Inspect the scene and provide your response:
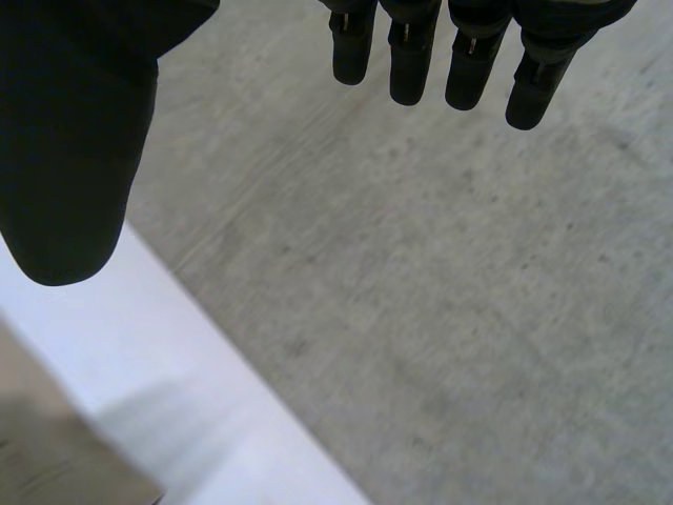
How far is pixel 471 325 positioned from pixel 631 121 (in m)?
0.322

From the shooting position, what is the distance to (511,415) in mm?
513

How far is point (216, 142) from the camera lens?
24.18 inches

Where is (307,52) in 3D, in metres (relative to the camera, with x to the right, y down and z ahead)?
(-0.036, -0.285, 0.597)

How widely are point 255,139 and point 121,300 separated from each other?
0.297m

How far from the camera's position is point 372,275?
56.0cm

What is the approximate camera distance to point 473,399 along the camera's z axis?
20.62 inches

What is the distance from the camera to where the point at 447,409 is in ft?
1.735

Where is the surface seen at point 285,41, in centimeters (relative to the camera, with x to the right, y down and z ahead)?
(-6.9, -30.3, 60.2)

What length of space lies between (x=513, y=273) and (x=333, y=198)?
0.839 feet

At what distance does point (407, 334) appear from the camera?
21.51 inches

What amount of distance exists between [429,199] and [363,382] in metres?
0.260

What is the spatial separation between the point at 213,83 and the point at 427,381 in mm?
522

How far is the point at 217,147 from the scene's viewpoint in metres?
0.613

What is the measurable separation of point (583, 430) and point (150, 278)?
598mm

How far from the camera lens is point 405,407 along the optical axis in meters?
0.539

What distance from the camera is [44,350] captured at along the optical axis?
0.594 meters

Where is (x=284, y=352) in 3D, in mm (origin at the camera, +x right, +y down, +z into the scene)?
(-67, 145, 577)
